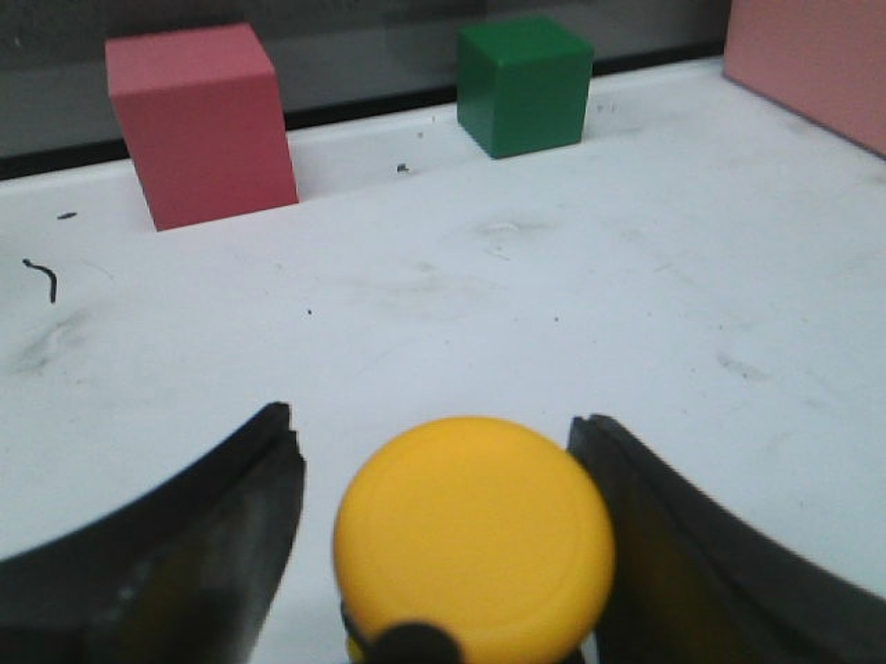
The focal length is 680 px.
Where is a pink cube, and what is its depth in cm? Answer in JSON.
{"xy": [195, 93], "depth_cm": 25.3}
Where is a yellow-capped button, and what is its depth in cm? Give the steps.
Location: (475, 531)
Edges: (334, 540), (612, 540)
Span in pixels = 612 - 334 = 278 px
Real span ≈ 3.7 cm
Depth = focal length · real span / span in pixels = 680 · 3.7 / 278 = 9.1 cm
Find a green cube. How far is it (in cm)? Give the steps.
Location: (523, 68)
Edges: (458, 87), (587, 87)
Span in pixels = 587 - 458 = 129 px
Real span ≈ 6.3 cm
Depth = focal length · real span / span in pixels = 680 · 6.3 / 129 = 33.2 cm
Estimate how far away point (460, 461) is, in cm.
10.0
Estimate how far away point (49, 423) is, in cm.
20.4
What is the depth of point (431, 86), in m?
0.371
